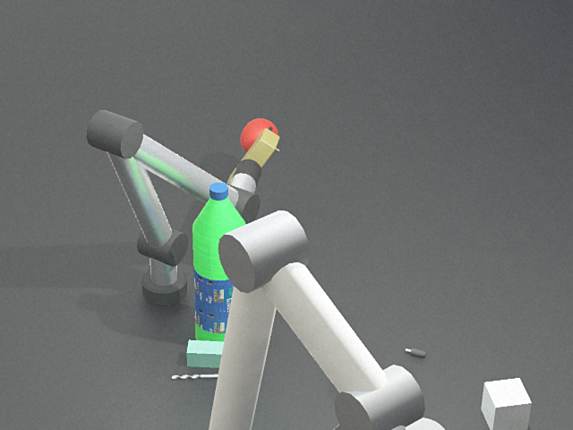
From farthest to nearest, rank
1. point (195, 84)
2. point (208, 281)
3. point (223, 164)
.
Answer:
point (195, 84) > point (223, 164) > point (208, 281)

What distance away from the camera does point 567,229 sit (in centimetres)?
280.9

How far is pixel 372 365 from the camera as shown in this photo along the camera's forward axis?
180.2 cm

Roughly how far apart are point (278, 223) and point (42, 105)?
4.904 ft

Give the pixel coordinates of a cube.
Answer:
[506, 405]

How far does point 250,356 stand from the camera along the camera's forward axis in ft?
6.191

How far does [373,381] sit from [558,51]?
1.772m

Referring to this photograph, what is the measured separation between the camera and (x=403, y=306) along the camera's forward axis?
2.609 metres

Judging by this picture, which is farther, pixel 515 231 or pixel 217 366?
pixel 515 231

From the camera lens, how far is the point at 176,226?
9.181ft

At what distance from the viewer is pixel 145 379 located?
2.442 m

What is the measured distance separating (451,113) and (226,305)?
3.020 feet

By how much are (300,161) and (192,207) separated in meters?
0.271

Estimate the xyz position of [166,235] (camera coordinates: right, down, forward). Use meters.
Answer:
(-0.207, 0.035, 2.522)

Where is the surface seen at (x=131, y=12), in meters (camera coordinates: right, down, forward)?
(-0.374, -0.488, 3.508)

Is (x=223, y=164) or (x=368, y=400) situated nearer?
(x=368, y=400)

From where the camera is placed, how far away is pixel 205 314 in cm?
246.4

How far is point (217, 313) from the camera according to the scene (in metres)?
2.453
